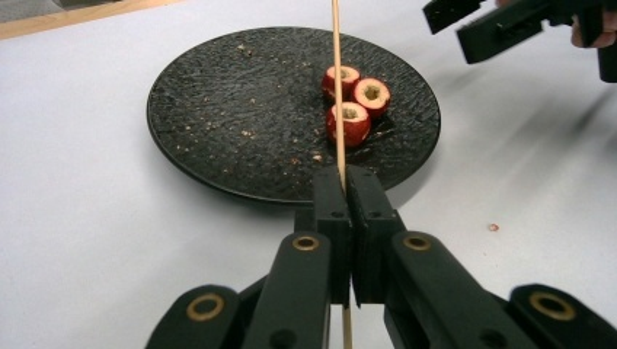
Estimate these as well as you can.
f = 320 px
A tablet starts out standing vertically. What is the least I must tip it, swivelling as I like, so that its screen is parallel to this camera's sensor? ~49°
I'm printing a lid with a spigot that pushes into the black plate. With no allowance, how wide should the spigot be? ~19.1 centimetres
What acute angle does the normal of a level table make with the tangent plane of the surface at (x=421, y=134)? ~73°
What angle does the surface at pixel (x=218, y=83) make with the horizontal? ~9°
